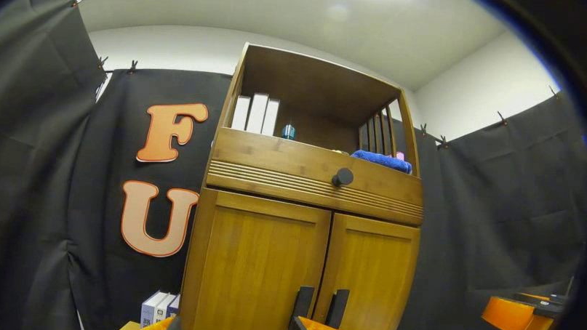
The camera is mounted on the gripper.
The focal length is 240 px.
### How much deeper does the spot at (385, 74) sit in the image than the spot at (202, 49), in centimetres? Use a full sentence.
With the spot at (202, 49) set to zero depth, the spot at (385, 74) sits at 48.9 cm.

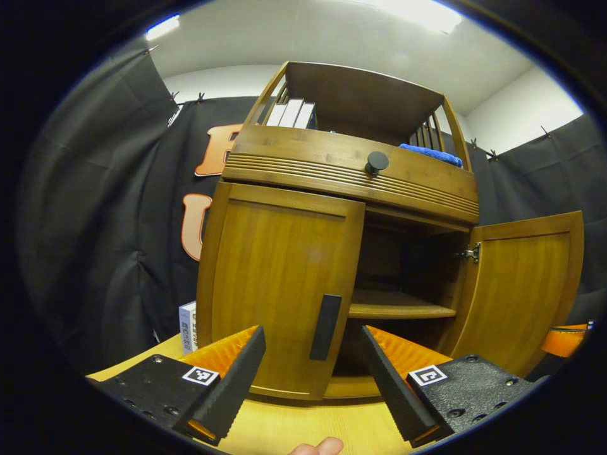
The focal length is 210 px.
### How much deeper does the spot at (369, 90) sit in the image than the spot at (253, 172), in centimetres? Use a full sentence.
With the spot at (253, 172) set to zero depth, the spot at (369, 90) sits at 20.9 cm.

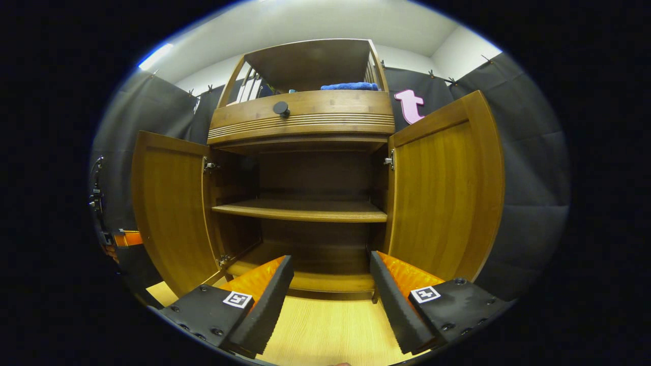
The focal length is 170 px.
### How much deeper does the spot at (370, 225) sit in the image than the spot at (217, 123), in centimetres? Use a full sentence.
With the spot at (217, 123) set to zero depth, the spot at (370, 225) sits at 32.2 cm.

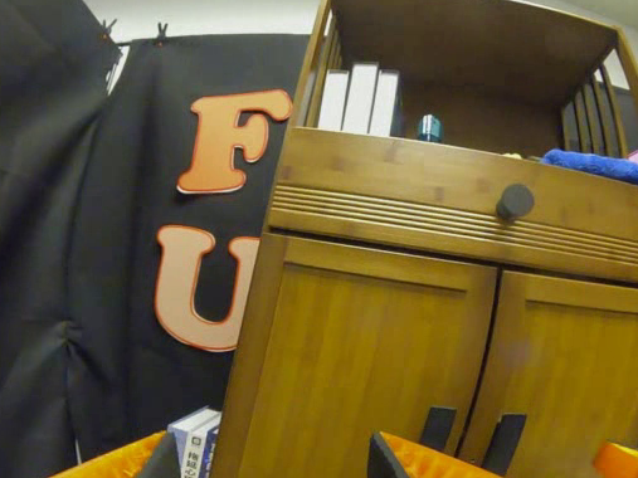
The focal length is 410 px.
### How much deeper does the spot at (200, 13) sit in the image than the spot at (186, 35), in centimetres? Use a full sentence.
With the spot at (186, 35) set to zero depth, the spot at (200, 13) sits at 60.0 cm.

